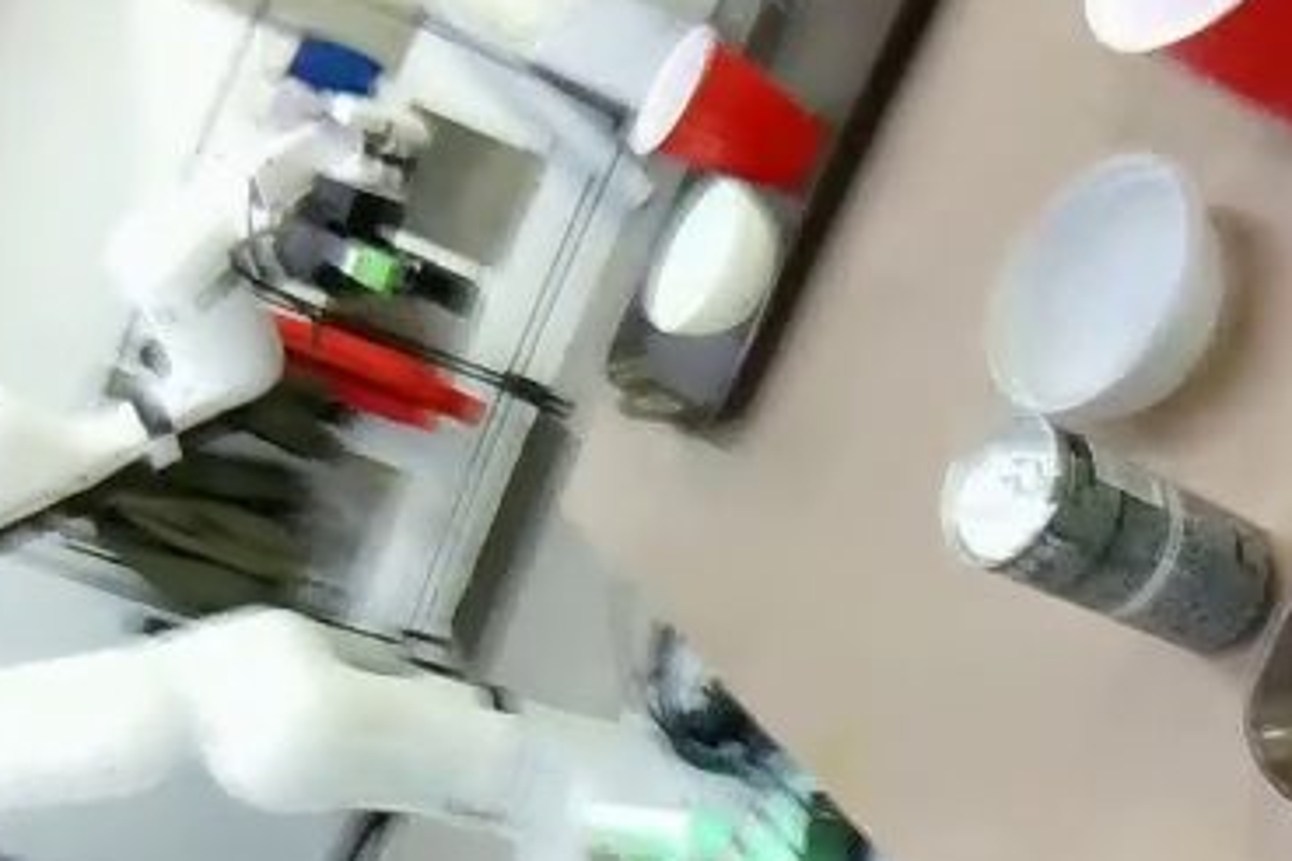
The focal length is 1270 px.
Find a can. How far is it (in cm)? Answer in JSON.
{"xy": [1104, 537], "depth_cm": 37.8}
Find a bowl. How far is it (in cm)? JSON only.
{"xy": [1115, 285], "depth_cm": 52.8}
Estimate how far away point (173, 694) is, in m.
0.836
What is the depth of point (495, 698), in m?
0.981
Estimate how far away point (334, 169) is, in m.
0.885
